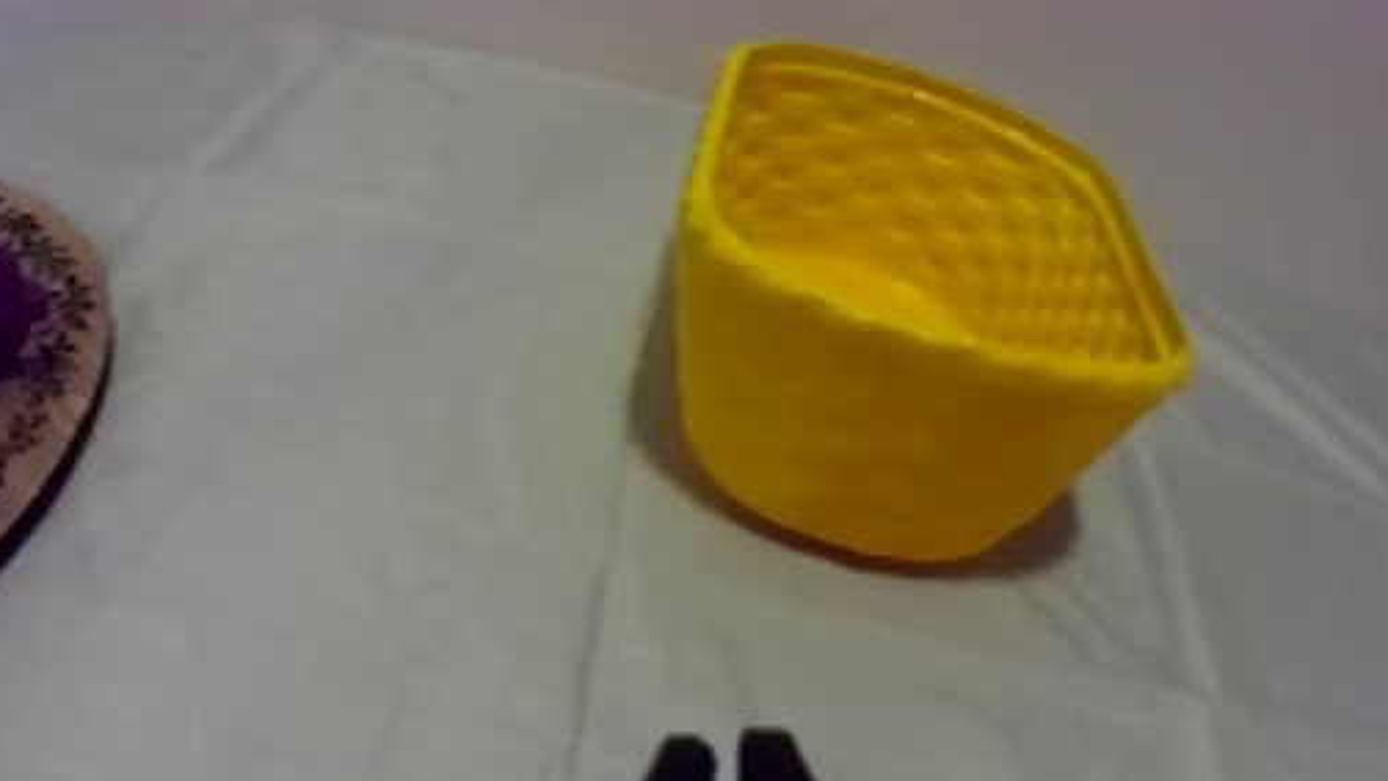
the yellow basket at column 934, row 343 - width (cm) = 16.0
